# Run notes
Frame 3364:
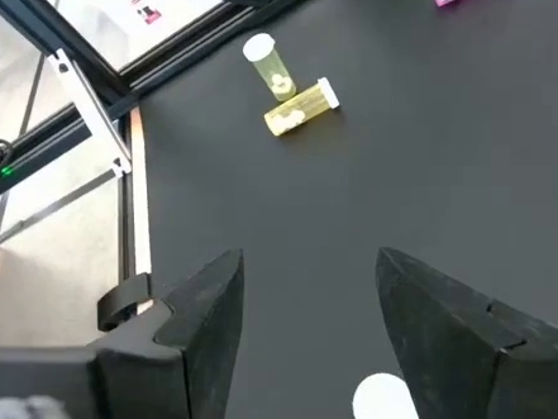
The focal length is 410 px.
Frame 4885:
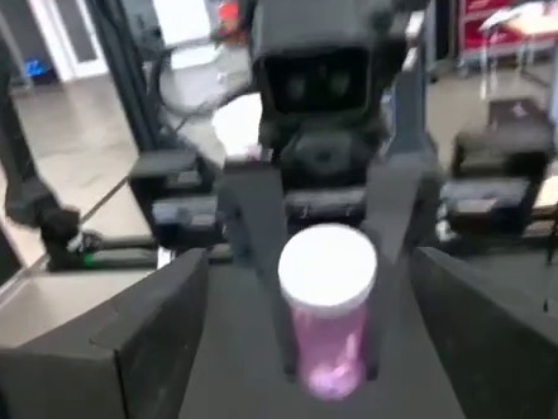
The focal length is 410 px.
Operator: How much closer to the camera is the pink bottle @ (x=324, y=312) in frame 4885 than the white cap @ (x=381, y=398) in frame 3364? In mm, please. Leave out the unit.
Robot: 61
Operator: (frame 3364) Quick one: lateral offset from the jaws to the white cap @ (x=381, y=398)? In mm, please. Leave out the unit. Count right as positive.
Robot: 37
